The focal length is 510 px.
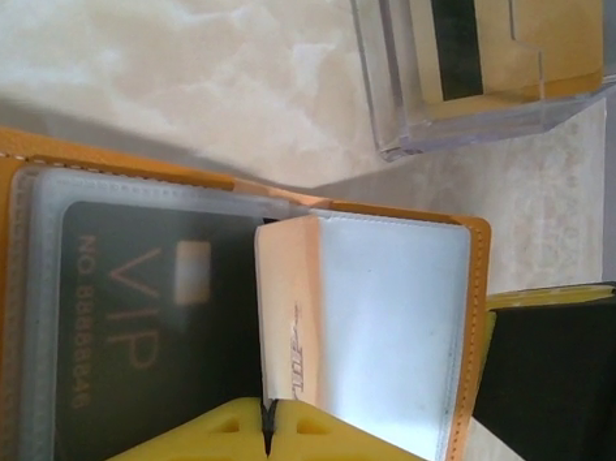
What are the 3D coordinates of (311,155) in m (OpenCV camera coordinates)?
(0.001, -0.021, 0.142)

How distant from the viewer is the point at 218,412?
0.084 m

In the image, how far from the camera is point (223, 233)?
10.5cm

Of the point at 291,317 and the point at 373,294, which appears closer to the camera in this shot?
the point at 291,317

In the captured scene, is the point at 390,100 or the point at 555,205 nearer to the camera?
the point at 390,100

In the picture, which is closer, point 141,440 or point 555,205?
point 141,440

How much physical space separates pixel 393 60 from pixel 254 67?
72 millimetres

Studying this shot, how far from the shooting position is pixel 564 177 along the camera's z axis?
1.291 feet

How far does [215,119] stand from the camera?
0.370 ft

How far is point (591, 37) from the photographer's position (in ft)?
0.532

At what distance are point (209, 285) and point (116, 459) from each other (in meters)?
0.039

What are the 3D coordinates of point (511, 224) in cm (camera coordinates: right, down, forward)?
(11.2, -0.3, 29.3)

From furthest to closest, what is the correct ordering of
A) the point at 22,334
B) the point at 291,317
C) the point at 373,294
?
the point at 373,294 > the point at 291,317 > the point at 22,334

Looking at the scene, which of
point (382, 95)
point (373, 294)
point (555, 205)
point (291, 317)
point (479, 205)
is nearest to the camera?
point (291, 317)

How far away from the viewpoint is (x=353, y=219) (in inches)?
5.61

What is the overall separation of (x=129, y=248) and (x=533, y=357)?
12.8cm

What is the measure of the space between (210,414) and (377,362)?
7.7 cm

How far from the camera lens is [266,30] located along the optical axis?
0.125 m

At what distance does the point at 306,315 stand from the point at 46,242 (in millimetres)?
66

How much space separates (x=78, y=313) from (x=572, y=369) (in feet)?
0.453

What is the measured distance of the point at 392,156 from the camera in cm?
17.4

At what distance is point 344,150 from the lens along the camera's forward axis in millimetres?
155

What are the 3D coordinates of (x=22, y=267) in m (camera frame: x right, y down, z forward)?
(-0.042, 0.005, 0.072)
